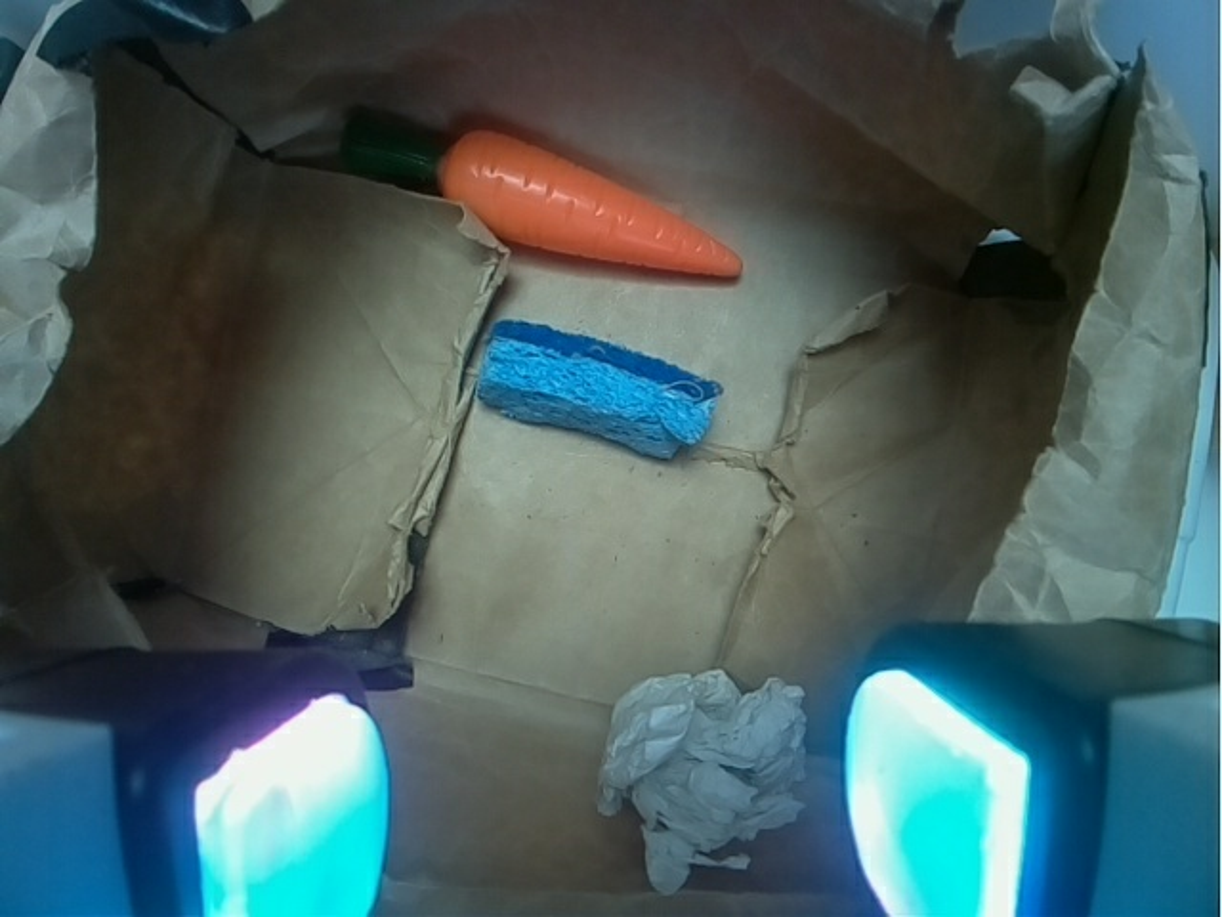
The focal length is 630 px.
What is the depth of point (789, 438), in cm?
19.1
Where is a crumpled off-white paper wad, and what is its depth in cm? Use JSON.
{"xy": [707, 772], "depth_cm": 14.6}
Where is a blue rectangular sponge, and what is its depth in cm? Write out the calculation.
Pixel: (598, 386)
Edge pixels: (484, 360), (709, 421)
Size in pixels = √((709 − 484)² + (421 − 360)²) = 233 px
Physical size ≈ 6.6 cm
Depth = focal length × physical size ÷ size in pixels = 630 × 6.6 ÷ 233 = 17.8 cm
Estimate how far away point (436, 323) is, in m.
0.202
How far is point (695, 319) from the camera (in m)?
0.202
